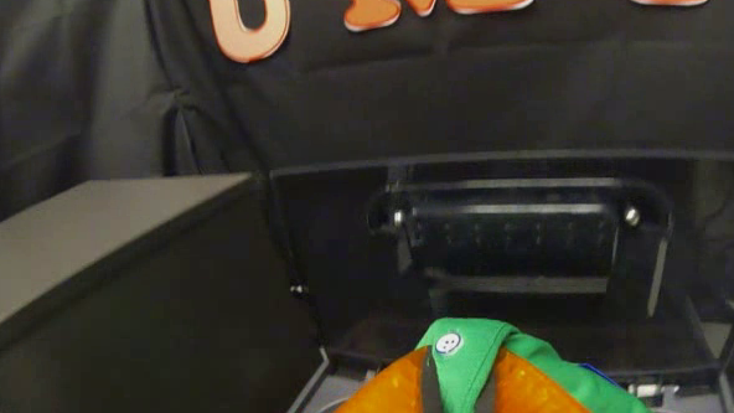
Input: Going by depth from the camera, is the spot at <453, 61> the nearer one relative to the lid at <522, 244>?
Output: no
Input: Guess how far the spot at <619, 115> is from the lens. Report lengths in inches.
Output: 23.5 in
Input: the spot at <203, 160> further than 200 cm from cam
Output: no
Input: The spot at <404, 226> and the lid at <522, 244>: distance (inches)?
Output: 3.5 in
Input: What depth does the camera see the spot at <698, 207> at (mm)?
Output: 208 mm
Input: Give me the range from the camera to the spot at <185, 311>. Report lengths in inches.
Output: 11.7 in
